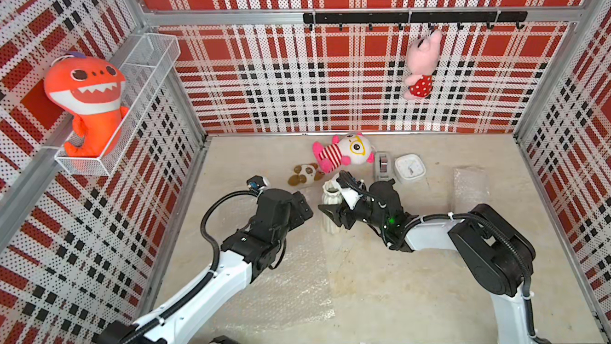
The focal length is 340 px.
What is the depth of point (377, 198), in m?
0.753
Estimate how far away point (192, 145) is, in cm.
124.1
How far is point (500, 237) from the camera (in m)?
0.580
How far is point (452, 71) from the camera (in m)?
1.091
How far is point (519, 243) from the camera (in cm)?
55.5
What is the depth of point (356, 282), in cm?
90.0
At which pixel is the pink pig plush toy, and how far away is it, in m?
(423, 55), 0.926 m
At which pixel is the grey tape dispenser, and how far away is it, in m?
(384, 160), 1.090 m
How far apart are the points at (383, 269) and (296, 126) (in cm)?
63.9
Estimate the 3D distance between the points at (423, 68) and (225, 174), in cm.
71.8
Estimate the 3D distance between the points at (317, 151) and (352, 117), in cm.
22.7
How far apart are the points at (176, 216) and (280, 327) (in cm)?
51.0
